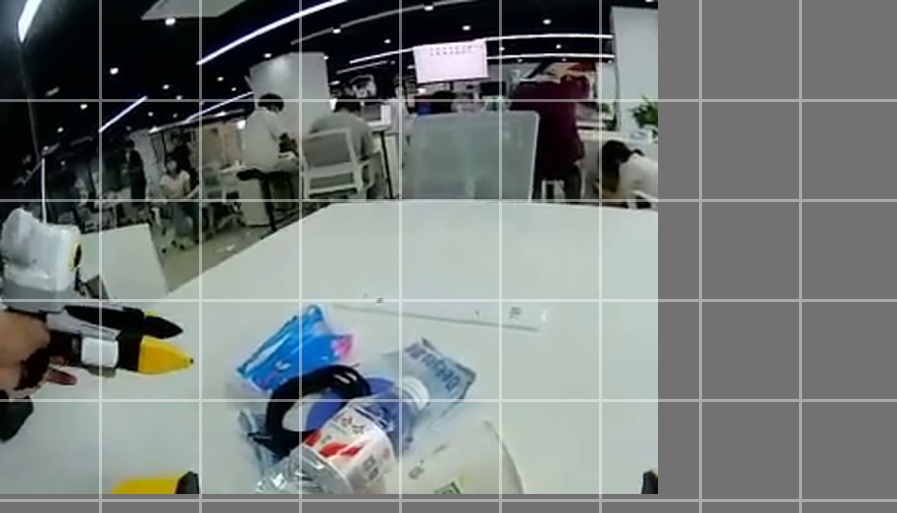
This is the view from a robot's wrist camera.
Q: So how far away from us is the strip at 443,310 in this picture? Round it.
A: 2 feet.
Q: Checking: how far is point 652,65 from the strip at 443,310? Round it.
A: 19 feet.
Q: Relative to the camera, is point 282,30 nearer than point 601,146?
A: Nope.
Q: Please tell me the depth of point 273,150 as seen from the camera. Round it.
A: 14 feet.
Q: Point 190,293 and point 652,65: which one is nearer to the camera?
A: Point 190,293.
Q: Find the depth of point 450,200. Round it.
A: 4 feet.
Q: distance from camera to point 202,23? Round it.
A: 15 feet.
